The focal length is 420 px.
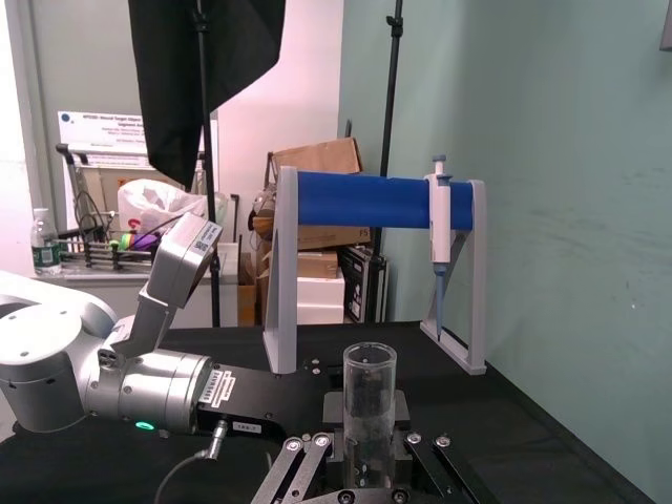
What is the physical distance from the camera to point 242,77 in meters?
1.11

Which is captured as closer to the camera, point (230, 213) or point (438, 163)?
point (438, 163)

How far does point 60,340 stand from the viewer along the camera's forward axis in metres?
0.29

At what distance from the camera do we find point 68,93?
2368 millimetres

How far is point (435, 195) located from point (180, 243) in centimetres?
41.0

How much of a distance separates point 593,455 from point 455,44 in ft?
3.90

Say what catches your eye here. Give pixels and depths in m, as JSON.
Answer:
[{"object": "test tube", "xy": [370, 398], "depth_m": 0.144}, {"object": "blue pipette stand", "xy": [373, 198], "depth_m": 0.556}]

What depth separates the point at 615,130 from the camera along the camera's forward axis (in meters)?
0.73

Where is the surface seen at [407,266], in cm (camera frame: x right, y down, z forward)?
(26.4, 3.0, 161.8)

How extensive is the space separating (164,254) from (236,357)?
0.42 meters

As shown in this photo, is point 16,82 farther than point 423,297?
Yes

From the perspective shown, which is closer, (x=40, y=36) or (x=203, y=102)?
(x=203, y=102)

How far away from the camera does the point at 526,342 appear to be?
3.163 ft

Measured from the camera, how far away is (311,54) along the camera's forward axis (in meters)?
2.51

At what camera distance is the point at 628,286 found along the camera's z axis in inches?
28.07

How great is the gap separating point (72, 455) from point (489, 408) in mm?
468

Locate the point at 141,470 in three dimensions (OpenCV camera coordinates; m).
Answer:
(-0.188, 0.201, 0.387)

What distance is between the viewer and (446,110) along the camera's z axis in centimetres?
130.6
